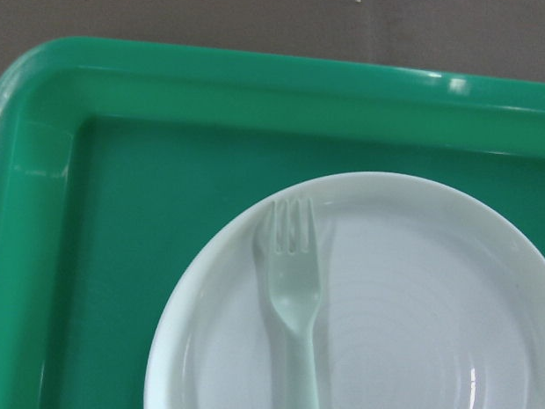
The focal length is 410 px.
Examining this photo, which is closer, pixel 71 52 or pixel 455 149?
pixel 71 52

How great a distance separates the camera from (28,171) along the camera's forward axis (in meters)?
0.167

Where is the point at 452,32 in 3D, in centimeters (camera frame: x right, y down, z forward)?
(9.2, -8.8, 20.9)

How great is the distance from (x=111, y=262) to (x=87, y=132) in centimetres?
6.1

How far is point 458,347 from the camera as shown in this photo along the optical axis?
0.590 ft

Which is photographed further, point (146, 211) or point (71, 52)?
point (146, 211)

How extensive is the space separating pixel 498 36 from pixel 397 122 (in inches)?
3.28

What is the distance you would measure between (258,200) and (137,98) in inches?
2.74

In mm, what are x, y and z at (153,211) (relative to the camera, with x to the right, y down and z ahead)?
(-55, 3, 187)

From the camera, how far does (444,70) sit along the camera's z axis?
0.206 m

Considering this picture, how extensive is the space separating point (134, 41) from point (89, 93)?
1.22 inches

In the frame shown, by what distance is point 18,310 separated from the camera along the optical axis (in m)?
0.164

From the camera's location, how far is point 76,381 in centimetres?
17.8

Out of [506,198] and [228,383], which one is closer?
[228,383]

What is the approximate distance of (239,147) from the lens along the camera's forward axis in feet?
0.628

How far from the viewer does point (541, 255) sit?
17.7 cm

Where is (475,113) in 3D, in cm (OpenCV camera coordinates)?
(8.6, -3.9, 17.3)

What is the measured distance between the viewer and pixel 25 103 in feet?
0.531

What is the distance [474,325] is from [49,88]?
20.7 centimetres

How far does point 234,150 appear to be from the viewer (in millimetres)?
191
